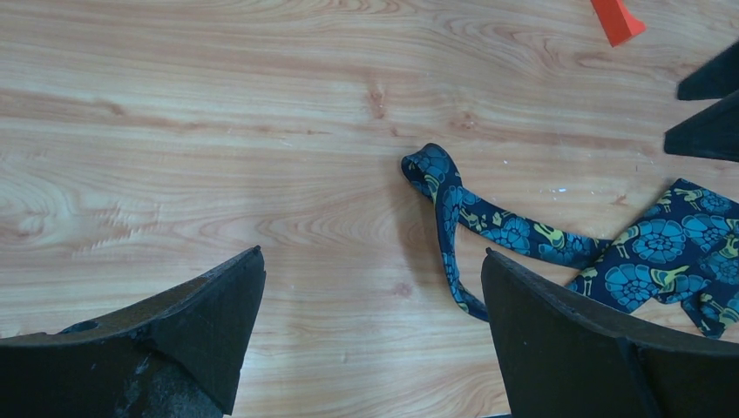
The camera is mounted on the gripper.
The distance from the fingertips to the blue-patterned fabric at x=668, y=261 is 34.4 cm.
